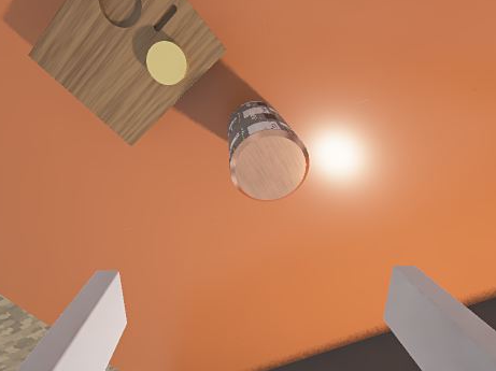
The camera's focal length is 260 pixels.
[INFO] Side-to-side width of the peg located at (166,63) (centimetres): 3.3
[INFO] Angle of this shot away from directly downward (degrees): 29
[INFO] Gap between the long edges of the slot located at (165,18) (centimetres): 0.6
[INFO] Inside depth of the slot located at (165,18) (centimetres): 0.7
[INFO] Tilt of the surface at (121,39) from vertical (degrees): 90
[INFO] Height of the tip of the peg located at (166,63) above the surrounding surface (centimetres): 2.0
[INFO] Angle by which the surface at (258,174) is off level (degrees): 0
